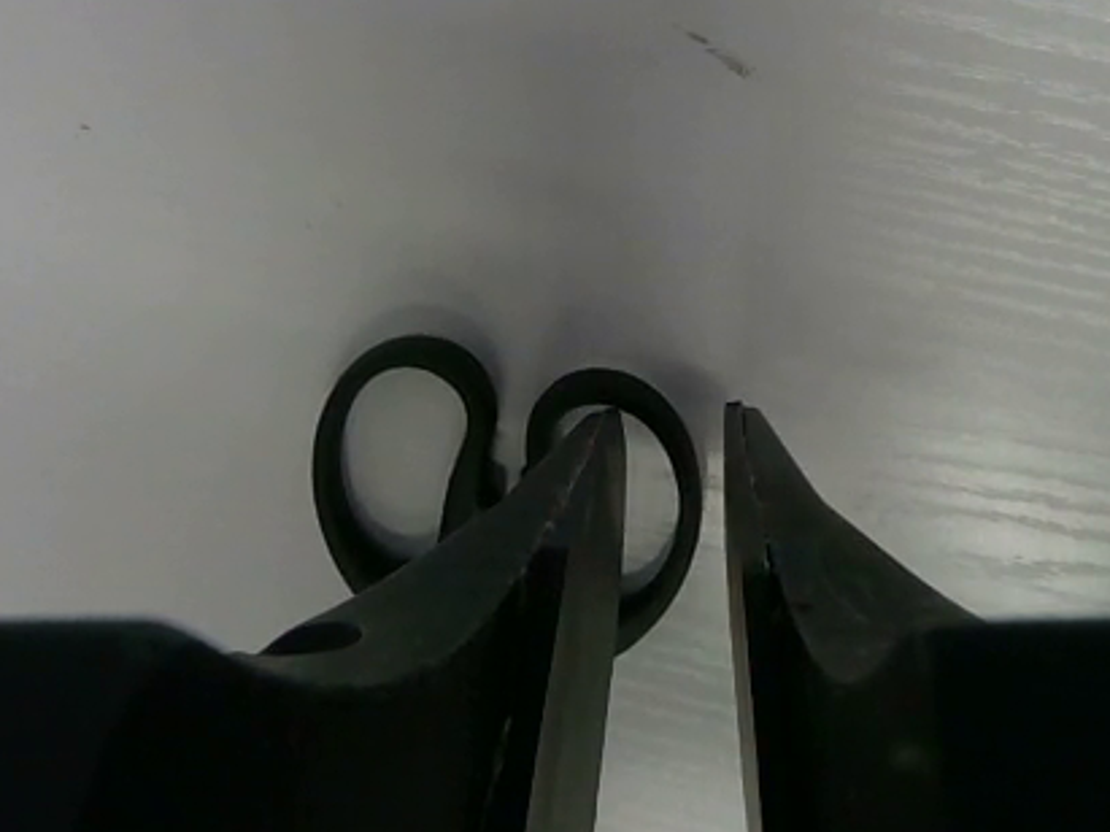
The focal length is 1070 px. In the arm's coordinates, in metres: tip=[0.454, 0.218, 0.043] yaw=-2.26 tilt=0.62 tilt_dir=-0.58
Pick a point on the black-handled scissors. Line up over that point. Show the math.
Black-handled scissors: at (365, 555)
Going straight down, the gripper lands at: (680, 403)
Gap right in the image ≈ -0.051 m
Gap up in the image ≈ -0.028 m
Image right, in the arm's axes = (cos(yaw), sin(yaw)) = (cos(-2.26), sin(-2.26)) = (-0.636, -0.772)
Image up, in the arm's axes = (-sin(yaw), cos(yaw)) = (0.772, -0.636)
Move = gap right * image right + gap up * image up = -0.051 * (-0.636, -0.772) + (-0.028) * (0.772, -0.636) = (0.011, 0.057) m
New position = tip + move = (0.454, 0.218) + (0.011, 0.057) = (0.465, 0.275) m
Length of the move = sqrt(0.011^2 + 0.057^2) = 0.058 m
Already lined up (within 0.02 m)? 0.058 >= 0.02, so no
